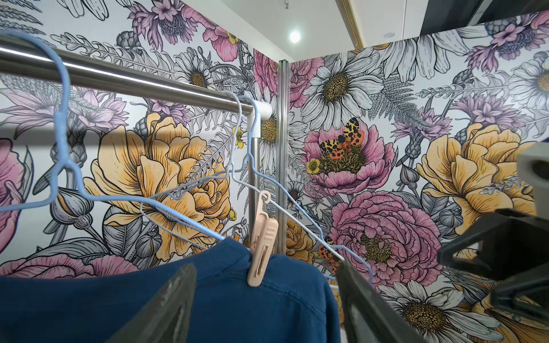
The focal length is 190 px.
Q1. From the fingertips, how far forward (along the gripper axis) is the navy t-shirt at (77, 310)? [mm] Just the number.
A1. 17

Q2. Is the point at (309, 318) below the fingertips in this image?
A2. yes

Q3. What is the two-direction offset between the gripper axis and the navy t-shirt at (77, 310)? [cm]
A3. left: 13.7, down: 6.0

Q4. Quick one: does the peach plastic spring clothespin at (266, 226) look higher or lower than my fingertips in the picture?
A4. higher

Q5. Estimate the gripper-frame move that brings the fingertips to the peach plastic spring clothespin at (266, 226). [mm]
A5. left: 2, down: 30, forward: 63

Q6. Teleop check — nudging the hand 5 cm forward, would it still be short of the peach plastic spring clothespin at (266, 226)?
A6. yes

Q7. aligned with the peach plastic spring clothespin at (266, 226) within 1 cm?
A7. no

